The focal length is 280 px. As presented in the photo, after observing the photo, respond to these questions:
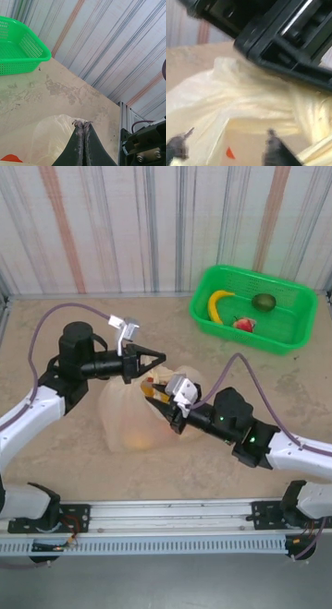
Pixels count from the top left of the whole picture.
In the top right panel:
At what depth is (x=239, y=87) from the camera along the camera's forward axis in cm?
14.5

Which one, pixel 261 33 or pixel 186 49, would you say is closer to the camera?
pixel 261 33

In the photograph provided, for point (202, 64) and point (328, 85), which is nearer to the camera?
point (328, 85)

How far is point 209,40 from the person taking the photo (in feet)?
2.628

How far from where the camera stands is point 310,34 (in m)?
0.116

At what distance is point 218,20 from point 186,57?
0.530 meters

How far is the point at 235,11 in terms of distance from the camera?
111 millimetres

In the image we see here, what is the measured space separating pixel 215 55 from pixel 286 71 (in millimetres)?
567

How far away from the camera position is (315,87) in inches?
4.42

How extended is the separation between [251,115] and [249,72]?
0.081ft

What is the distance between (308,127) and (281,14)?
0.047 metres

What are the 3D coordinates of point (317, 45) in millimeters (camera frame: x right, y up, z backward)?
(29, 16, -121)

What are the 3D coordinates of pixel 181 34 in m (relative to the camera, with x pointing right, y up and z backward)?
(-0.182, 0.130, -0.736)

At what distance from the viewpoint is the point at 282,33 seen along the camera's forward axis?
111mm

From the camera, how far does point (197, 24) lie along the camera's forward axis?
2.445 ft

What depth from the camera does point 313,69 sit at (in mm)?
110

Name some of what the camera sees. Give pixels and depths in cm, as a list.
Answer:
- twisted handles [324, 130]: 11.6 cm
